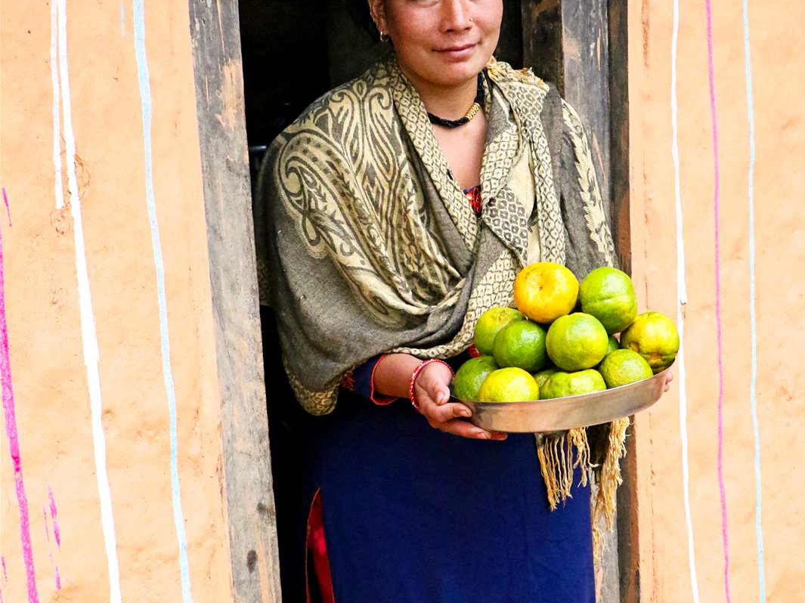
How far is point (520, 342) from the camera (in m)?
2.229
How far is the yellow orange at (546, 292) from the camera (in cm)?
228.3
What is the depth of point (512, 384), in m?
2.146
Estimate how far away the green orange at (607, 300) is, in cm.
231.1
